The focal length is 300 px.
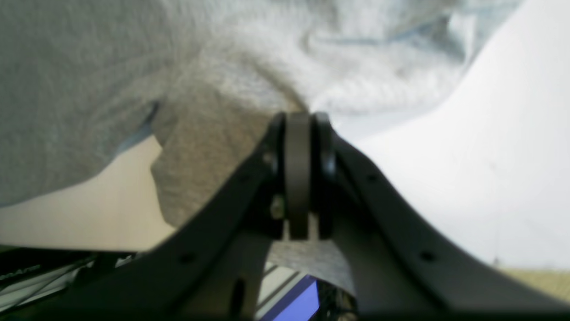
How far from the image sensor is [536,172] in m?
0.120

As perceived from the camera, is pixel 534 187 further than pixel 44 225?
No

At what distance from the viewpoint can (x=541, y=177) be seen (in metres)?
0.119

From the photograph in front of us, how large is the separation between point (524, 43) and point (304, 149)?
0.108 meters

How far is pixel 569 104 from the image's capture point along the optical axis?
11.2cm

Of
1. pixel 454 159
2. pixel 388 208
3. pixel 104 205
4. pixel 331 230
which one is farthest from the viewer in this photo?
pixel 104 205

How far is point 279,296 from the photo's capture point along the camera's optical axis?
378 millimetres

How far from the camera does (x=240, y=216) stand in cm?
7.1

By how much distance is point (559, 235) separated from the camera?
4.66 inches

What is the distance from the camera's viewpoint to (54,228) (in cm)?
31.6

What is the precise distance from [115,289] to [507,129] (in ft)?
0.485

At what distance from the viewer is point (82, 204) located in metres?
0.284

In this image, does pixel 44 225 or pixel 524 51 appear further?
pixel 44 225

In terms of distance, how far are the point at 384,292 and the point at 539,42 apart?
123 mm

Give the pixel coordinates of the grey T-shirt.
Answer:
(220, 83)

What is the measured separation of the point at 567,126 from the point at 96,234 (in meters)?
0.336

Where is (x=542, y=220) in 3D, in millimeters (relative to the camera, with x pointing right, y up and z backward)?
(111, -26, -121)

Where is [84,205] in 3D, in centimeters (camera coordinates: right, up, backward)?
(-17.7, -3.9, -28.3)
